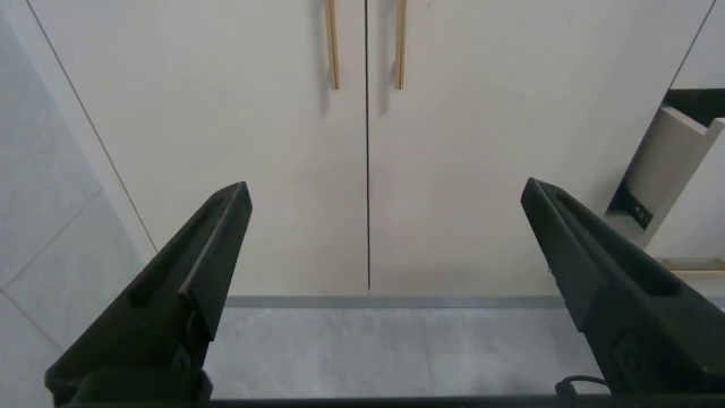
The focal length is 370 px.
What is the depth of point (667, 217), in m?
0.508
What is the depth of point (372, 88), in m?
0.490
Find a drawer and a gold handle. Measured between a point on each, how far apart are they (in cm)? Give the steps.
Drawer: at (665, 213), depth ≈ 50.9 cm
Gold handle: at (333, 61), depth ≈ 44.8 cm
Gap across the image ≈ 49.6 cm
Depth gap = 50.9 - 44.8 = 6.1 cm
Distance = √(gap across the image² + depth gap²) = √(49.6² + 6.1²) = 50.0 cm
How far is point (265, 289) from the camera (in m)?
0.755
